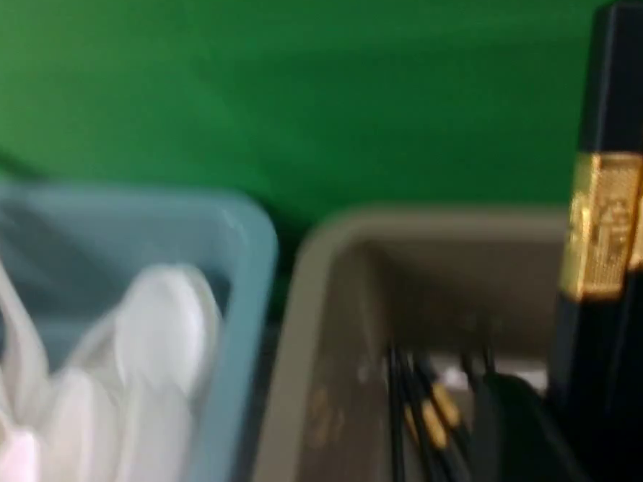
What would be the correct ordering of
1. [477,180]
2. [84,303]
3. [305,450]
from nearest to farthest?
[305,450] → [477,180] → [84,303]

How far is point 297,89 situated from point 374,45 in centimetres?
3.7

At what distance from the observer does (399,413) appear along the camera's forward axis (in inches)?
12.23

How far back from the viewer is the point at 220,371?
0.802 feet

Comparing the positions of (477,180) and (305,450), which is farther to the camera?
(477,180)

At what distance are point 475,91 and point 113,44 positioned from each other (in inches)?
5.39

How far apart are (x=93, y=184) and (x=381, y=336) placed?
16.1 cm

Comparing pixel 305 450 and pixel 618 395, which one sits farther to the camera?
pixel 305 450

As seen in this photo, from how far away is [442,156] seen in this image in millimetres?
271

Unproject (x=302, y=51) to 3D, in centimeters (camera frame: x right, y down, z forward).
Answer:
(-0.7, -6.9, 23.8)

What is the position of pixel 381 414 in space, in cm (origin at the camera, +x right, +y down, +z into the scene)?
(2.9, 8.3, 31.2)

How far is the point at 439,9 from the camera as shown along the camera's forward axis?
215mm

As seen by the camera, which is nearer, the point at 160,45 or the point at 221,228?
the point at 160,45

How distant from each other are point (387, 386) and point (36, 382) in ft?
0.521

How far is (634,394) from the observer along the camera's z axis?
9.0cm

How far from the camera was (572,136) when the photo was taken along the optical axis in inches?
9.88

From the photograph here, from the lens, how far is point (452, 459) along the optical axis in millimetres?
288

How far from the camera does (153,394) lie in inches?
9.21

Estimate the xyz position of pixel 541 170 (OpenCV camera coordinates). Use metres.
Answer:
(0.090, -0.029, 0.269)

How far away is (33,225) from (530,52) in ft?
0.786

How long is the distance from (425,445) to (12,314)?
19.4 centimetres

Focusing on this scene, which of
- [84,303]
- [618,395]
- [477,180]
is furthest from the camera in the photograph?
[84,303]

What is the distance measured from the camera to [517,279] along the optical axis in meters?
0.289
